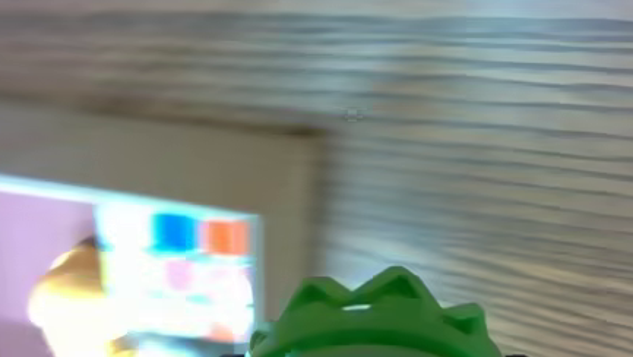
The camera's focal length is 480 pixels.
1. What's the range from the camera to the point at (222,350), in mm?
203 millimetres
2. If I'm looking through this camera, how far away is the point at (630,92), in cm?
18.3 centimetres
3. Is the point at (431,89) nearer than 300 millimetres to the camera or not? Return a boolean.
true
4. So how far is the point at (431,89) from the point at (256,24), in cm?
7.9 centimetres
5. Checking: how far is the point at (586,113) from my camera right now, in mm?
189 millimetres
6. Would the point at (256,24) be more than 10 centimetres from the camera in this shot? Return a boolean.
true
